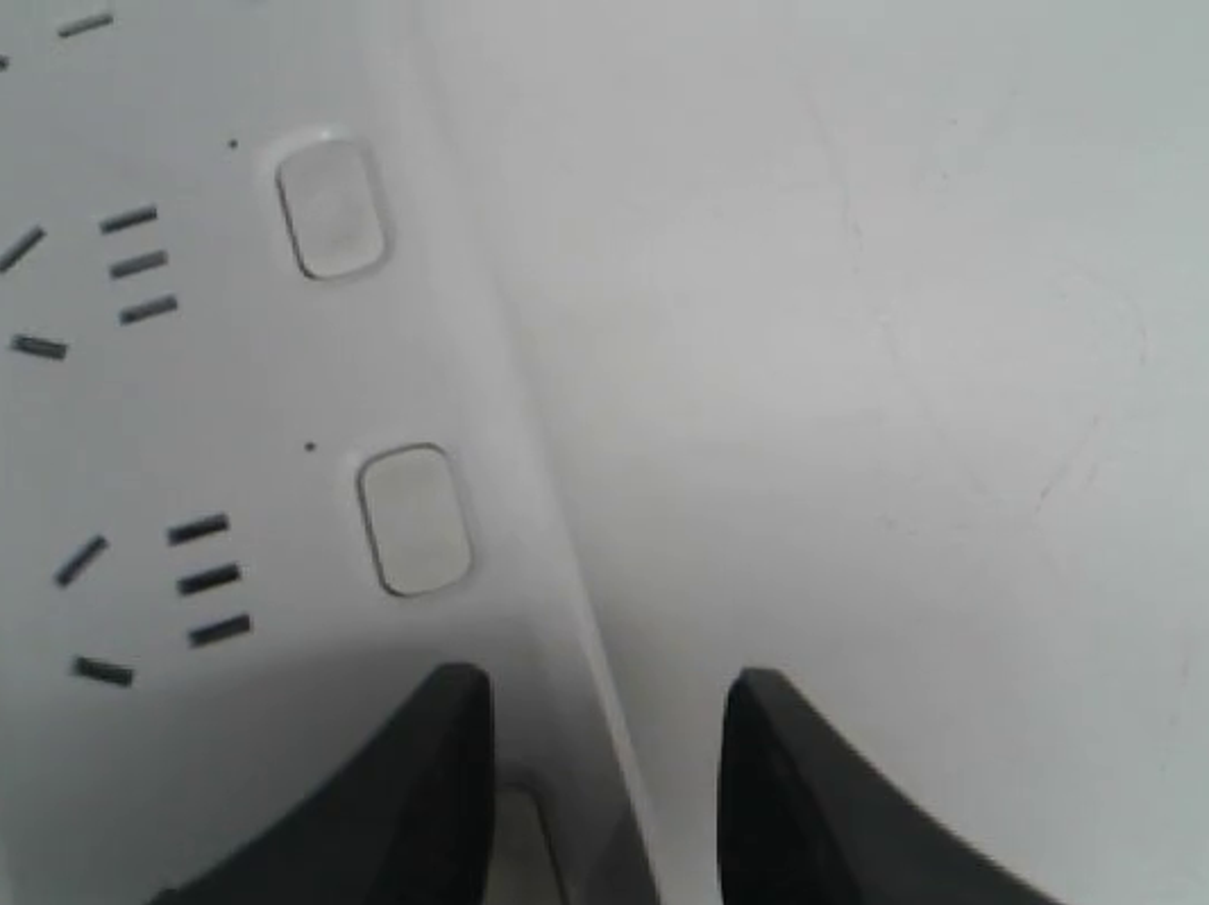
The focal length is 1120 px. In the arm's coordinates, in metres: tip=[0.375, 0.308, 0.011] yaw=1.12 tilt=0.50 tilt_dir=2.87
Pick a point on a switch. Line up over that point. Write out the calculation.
Switch: at (527, 874)
Spot straight below the gripper: (608, 806)
Offset right in the picture ≈ -0.009 m
Offset up in the picture ≈ -0.007 m
Picture right, in the arm's axes = (cos(yaw), sin(yaw)) = (cos(1.12), sin(1.12)) = (0.436, 0.900)
Picture up, in the arm's axes = (-sin(yaw), cos(yaw)) = (-0.900, 0.436)
Move = offset right * picture right + offset up * picture up = -0.009 * (0.436, 0.900) + (-0.007) * (-0.900, 0.436) = (0.002, -0.011) m
New position = tip + move = (0.375, 0.308) + (0.002, -0.011) = (0.377, 0.297) m
Length of the move = sqrt(0.002^2 + (-0.011)^2) = 0.011 m
Lined up before moving (within 0.02 m)? 0.011 < 0.02, so yes
